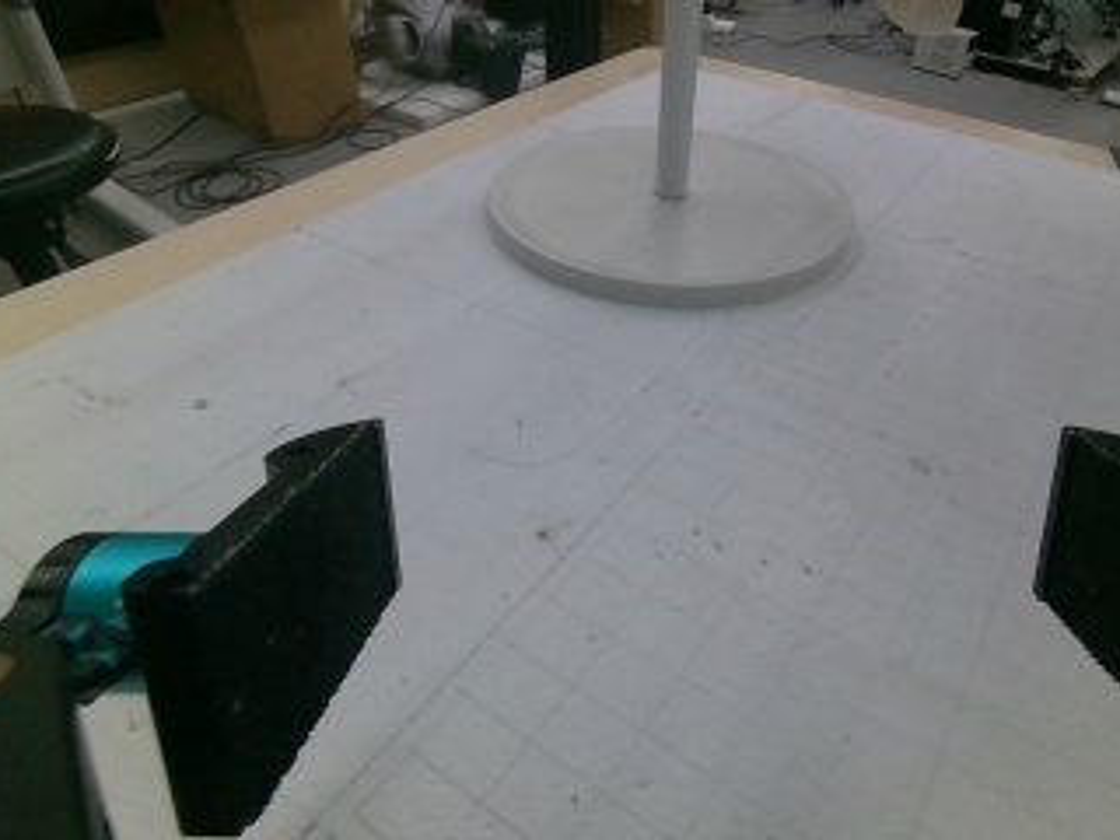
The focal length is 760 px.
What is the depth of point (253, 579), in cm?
7.0
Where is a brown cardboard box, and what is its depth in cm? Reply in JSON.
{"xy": [260, 50], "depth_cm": 189.3}
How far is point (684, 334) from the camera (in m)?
0.356
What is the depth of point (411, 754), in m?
0.201
